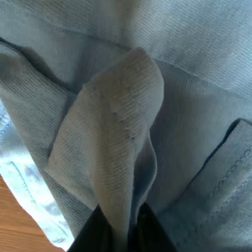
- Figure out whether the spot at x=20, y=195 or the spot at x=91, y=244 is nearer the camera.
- the spot at x=91, y=244
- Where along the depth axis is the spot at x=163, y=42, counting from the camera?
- 4.5 in
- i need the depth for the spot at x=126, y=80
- 3.4 in
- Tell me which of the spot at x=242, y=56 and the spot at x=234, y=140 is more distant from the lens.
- the spot at x=234, y=140
